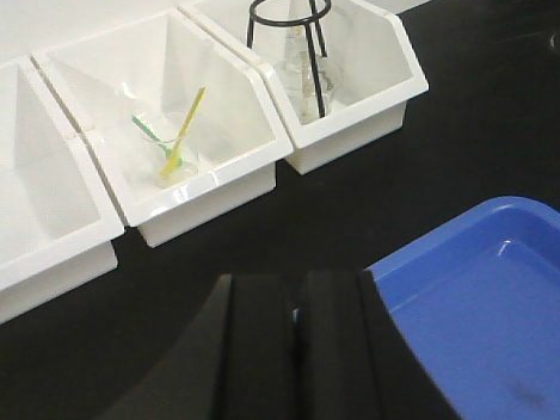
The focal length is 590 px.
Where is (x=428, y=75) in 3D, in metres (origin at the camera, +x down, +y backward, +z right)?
(-0.161, -0.691, 0.178)

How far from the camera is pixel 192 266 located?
0.506 metres

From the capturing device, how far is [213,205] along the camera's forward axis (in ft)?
1.743

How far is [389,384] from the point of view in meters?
0.085

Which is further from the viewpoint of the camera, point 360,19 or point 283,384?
point 360,19

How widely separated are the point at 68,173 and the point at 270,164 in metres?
0.174

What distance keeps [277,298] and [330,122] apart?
432mm

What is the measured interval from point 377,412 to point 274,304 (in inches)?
1.35

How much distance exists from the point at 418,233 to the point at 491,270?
0.068 meters

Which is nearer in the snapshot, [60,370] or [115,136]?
[60,370]

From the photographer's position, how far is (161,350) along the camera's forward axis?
449mm

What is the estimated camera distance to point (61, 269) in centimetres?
47.5

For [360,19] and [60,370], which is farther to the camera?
[360,19]

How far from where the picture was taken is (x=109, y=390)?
16.88 inches

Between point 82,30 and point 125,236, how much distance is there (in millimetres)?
228

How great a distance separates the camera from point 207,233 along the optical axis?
0.533 metres

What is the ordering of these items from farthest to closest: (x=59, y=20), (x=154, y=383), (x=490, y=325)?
(x=59, y=20)
(x=490, y=325)
(x=154, y=383)

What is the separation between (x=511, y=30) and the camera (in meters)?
0.748

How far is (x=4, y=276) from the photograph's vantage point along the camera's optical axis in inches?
17.16

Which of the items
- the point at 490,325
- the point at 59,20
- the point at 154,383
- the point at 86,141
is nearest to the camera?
the point at 154,383

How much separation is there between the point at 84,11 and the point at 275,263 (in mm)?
328

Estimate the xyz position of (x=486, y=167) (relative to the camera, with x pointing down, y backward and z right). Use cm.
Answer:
(-4.1, -55.7, 19.8)

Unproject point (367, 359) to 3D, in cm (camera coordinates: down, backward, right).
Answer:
(2.3, -9.3, 1.4)
